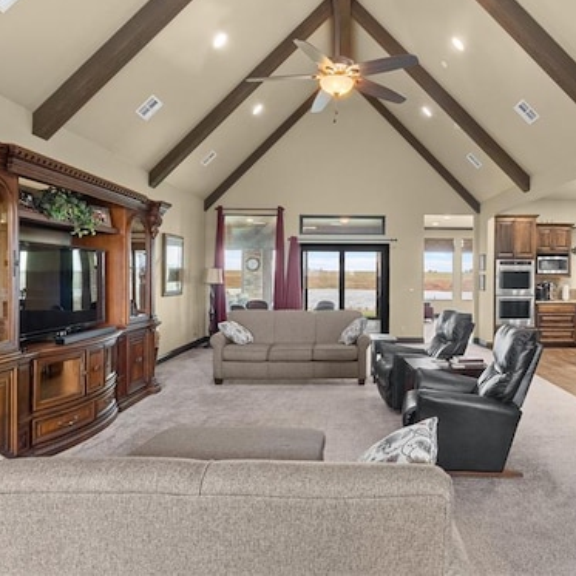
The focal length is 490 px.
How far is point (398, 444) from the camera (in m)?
1.59
